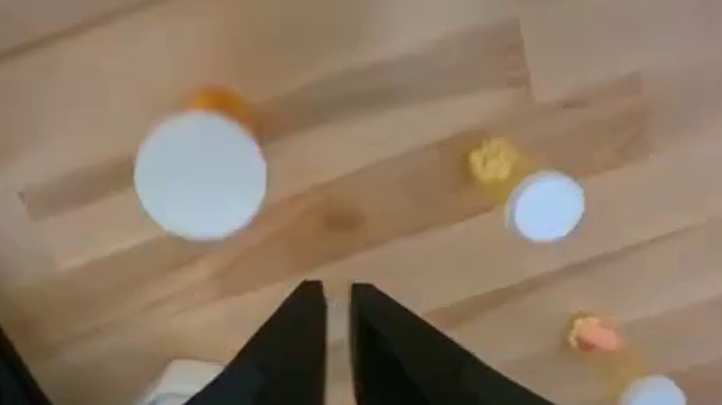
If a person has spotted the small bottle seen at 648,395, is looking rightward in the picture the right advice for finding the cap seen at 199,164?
no

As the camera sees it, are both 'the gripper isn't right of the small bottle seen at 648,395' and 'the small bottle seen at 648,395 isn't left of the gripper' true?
yes

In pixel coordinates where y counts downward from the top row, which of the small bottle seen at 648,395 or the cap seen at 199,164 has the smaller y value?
the cap

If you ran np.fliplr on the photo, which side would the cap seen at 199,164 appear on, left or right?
right

